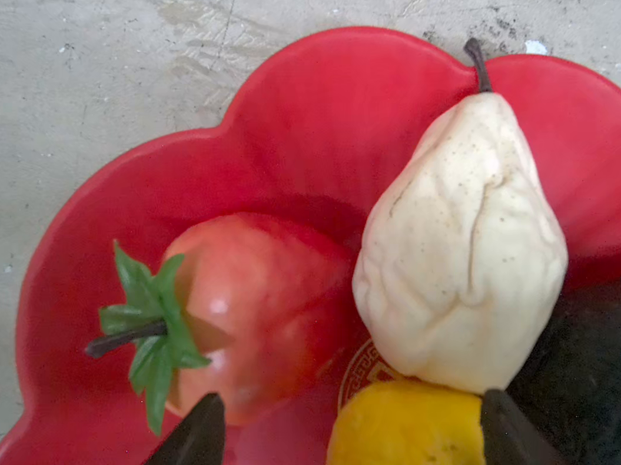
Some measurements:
Q: Find the distance between the spot at pixel (49,393) and the camera. (in meters) Tell me briefly.
A: Depth: 0.120 meters.
Q: Looking at this photo, what's the depth of the yellow fruit at pixel (403,463), in meters? Answer in a sentence.
A: It's roughly 0.093 meters from the lens.
Q: the depth at the spot at pixel (496,448), in meters? Tell me briefly.
A: Maybe 0.085 meters.
Q: does the beige pear at pixel (459,254) exceed 0.04 meters in distance from the camera
Yes or no?
A: yes
Q: Compute the depth of the spot at pixel (452,122) in camera coordinates. (in meters) Tell me briefly.
A: Estimated at 0.120 meters.
Q: How far does the red apple at pixel (269,304) lie from the point of view of this shot, in meters? Tell me briefly.
A: Roughly 0.115 meters.
